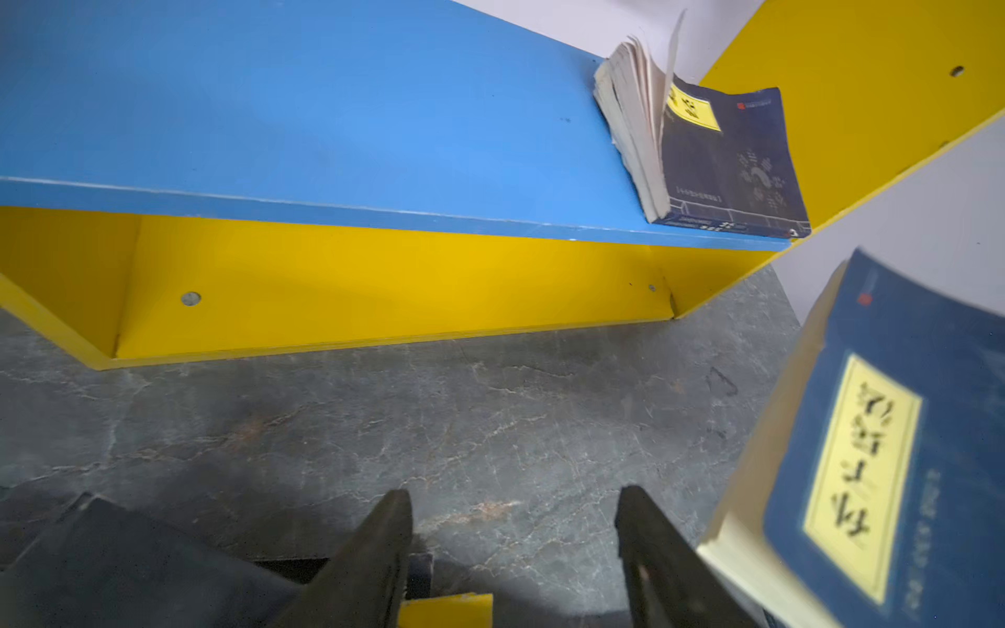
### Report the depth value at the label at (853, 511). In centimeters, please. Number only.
11.7

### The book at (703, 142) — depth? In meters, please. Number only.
0.276

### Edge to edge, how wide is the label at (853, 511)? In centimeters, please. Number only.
3.0

